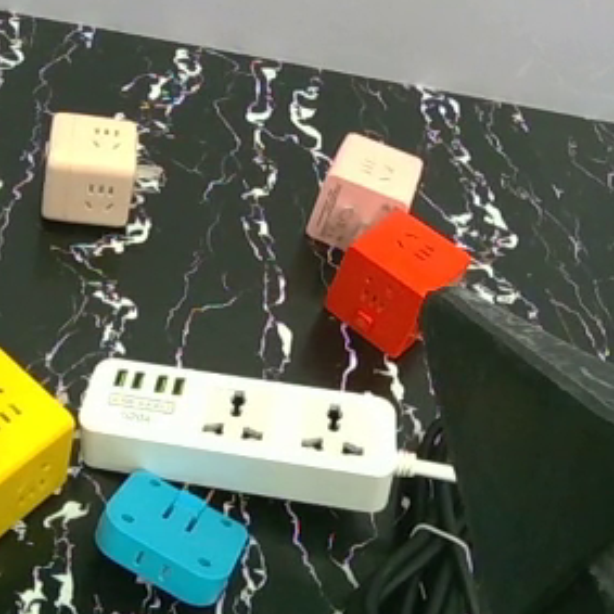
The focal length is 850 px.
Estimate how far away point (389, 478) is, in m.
0.405
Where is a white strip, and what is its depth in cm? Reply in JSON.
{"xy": [244, 430], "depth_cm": 42.3}
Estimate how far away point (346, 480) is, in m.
0.408
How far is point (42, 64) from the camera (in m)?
0.718
